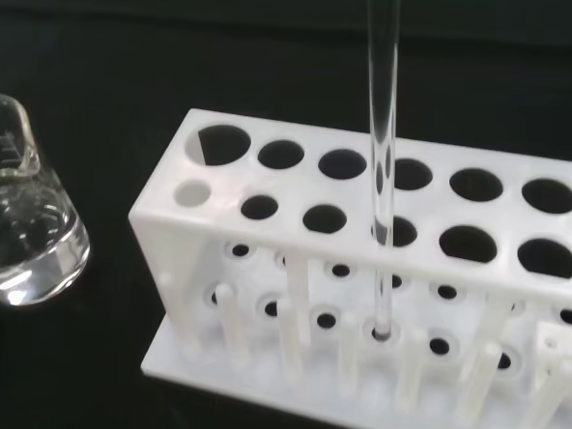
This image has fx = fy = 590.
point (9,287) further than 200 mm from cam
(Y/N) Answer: Y
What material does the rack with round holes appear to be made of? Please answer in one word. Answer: Plastic
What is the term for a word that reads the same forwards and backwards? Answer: A palindrome
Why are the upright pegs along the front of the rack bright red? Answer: The pegs are not red; they are white.
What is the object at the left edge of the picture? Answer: A clear glass vessel containing liquid
